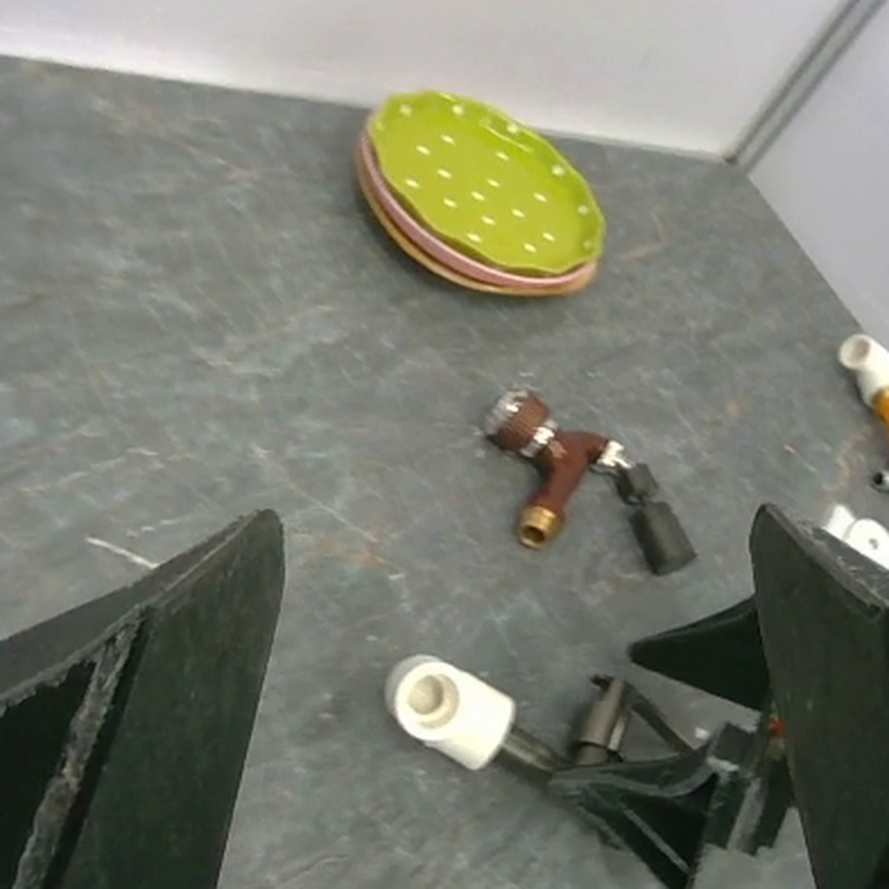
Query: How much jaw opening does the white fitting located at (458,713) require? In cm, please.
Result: 3.6 cm
